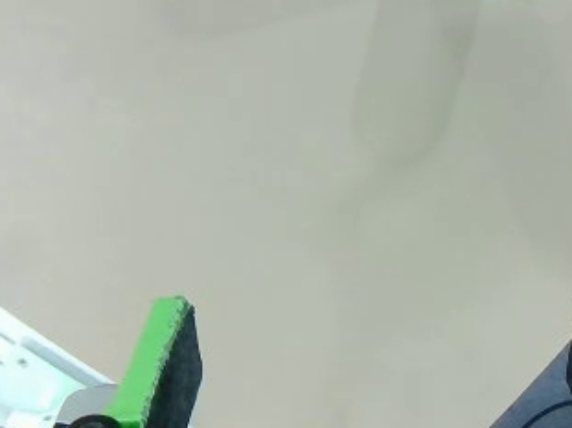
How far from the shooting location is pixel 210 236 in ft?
1.241

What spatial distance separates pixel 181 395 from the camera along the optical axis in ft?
0.405

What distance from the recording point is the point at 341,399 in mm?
417

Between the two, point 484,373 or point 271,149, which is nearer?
point 271,149

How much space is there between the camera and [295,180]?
365mm

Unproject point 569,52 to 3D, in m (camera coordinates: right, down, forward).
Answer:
(0.156, -0.089, 0.336)

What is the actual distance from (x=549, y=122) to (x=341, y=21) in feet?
0.429

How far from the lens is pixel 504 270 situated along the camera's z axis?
15.08 inches

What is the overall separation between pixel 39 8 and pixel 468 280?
29.2 cm

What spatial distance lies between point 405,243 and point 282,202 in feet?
0.245

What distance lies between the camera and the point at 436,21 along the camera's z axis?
1.092ft

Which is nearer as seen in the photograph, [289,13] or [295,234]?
[289,13]

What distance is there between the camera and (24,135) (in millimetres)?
360

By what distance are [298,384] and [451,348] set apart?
99 millimetres

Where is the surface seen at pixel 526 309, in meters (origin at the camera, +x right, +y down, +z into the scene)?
(0.148, 0.062, 0.392)

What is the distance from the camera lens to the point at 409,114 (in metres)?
0.351

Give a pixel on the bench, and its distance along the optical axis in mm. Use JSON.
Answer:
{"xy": [171, 33], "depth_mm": 339}
